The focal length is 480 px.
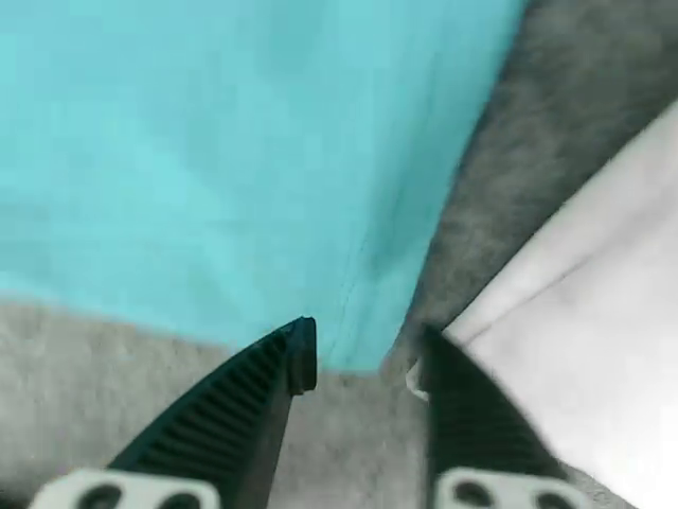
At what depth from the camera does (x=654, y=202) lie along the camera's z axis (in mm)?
116

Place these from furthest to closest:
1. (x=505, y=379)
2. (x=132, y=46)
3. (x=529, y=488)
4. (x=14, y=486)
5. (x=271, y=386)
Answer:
(x=14, y=486) → (x=505, y=379) → (x=132, y=46) → (x=271, y=386) → (x=529, y=488)

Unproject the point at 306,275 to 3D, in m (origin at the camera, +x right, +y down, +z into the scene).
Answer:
(-0.015, 0.007, 0.166)

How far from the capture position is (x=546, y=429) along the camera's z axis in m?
0.163

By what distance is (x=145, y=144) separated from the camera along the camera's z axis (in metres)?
0.145

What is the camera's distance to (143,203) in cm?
15.7

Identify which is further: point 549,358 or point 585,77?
point 549,358

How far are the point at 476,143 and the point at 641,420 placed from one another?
10.1cm

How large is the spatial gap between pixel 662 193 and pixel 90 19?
0.152 meters

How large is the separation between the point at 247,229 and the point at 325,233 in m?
0.026

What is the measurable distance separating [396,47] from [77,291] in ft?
0.473

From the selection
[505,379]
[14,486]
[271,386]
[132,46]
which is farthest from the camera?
[14,486]

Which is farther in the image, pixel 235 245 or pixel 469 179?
pixel 235 245

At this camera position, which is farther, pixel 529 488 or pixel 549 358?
pixel 549 358

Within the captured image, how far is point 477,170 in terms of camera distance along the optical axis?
13.9 cm

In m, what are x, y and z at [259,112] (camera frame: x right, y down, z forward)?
(-0.026, -0.041, 0.137)

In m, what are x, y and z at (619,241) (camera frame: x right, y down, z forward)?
(0.069, -0.004, 0.123)

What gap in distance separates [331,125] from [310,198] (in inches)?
0.96

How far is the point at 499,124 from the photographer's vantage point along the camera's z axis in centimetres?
13.1

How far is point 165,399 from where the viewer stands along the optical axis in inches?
8.25

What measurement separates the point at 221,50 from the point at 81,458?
0.717 feet

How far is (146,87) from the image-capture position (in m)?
0.136

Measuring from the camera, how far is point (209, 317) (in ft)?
0.595
